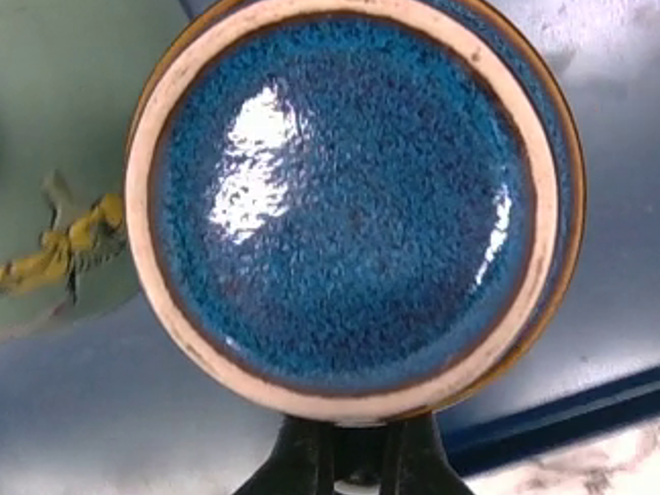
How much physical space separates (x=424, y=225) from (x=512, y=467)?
10.9 centimetres

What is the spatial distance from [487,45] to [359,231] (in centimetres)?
2.5

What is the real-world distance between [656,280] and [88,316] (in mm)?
121

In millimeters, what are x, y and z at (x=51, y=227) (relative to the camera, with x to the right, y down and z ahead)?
(-44, -3, 131)

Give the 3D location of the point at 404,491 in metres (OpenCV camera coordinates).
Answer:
(0.009, 0.029, 0.094)

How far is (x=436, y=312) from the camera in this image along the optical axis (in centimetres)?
9.1

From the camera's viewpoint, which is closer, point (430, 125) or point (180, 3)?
point (430, 125)

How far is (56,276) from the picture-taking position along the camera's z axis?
0.139 metres

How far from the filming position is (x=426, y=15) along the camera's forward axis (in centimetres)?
8.7

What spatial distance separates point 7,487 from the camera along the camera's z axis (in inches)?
7.36

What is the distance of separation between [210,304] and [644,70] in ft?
0.372

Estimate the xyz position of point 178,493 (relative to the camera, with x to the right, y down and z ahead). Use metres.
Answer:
(-0.035, 0.057, 0.184)

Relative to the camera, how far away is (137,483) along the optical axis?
0.185 m

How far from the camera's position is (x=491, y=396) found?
0.176m

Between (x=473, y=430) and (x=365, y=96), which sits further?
(x=473, y=430)

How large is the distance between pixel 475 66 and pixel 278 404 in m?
0.045

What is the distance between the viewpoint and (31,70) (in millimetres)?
122

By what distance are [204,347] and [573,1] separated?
0.112 meters

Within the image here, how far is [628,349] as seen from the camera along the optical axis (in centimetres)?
17.2

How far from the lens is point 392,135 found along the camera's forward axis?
0.295 feet

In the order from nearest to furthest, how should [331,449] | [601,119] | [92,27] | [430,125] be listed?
[430,125], [331,449], [92,27], [601,119]

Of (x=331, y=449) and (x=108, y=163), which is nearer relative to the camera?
(x=331, y=449)

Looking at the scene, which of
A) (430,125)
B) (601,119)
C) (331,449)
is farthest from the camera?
(601,119)
